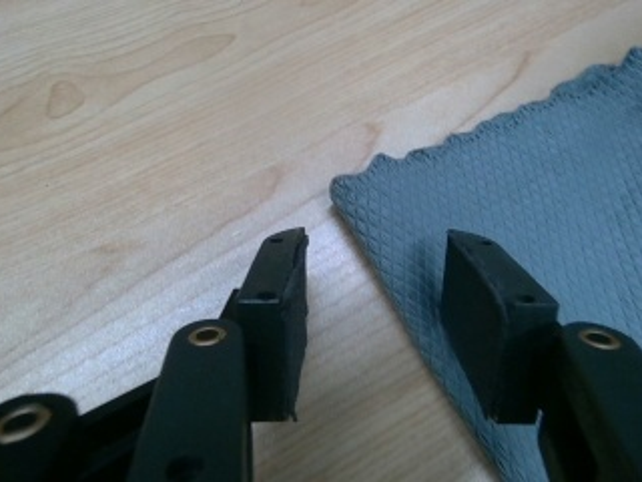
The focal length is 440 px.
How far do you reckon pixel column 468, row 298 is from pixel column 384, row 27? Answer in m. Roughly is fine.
0.11 m
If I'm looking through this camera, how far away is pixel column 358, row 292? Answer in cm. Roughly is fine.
11 cm
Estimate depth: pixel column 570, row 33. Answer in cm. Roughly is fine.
16 cm
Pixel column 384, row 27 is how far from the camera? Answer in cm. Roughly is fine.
15 cm
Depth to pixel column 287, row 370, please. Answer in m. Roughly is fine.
0.07 m
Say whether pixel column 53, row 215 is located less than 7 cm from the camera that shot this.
no
